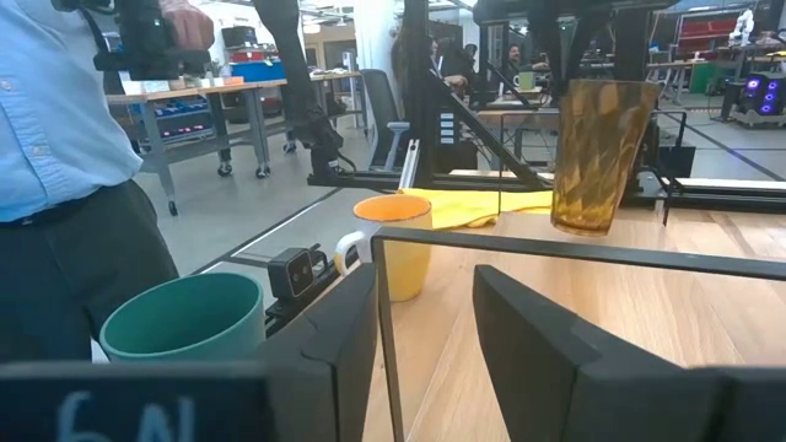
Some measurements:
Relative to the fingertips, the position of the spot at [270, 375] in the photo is lower.
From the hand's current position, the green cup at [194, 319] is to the left.
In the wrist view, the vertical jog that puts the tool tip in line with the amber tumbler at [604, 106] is 2.3 cm up.
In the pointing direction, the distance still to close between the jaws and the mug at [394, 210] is 34.5 cm.
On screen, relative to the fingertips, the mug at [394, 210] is higher.
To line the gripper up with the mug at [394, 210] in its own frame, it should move 1.0 cm left and 9.6 cm down.
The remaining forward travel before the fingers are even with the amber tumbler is 33.8 cm.
